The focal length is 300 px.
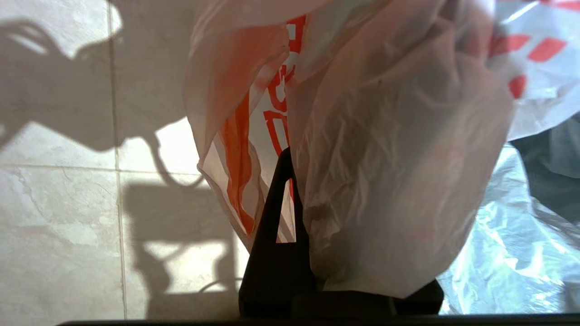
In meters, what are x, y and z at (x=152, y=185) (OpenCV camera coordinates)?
(-0.160, 0.024, 0.347)

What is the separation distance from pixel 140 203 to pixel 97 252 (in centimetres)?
9.4

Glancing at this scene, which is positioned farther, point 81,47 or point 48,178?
point 48,178

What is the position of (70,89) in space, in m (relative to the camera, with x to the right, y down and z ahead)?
(-0.209, -0.073, 0.282)

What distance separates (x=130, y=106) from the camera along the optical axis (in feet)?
0.991

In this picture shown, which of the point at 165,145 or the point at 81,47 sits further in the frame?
the point at 165,145

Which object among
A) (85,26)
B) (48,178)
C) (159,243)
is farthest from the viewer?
(159,243)

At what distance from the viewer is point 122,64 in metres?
0.284

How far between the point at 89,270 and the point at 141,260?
64 mm

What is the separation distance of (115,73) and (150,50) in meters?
0.041

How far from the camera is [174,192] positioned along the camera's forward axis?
357mm

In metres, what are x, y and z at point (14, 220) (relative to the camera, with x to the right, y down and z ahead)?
(-0.306, 0.062, 0.329)

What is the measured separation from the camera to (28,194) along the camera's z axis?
31.9 cm

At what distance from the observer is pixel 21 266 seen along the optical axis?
358mm

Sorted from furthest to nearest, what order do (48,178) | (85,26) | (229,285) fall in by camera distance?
(229,285)
(48,178)
(85,26)

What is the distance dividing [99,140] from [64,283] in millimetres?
216

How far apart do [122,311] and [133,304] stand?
21 mm

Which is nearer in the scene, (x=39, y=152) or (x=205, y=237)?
(x=39, y=152)

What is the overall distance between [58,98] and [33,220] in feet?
0.501

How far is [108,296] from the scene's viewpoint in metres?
0.409

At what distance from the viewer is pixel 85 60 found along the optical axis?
0.275m

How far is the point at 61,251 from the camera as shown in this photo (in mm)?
360

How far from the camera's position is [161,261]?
1.316 ft
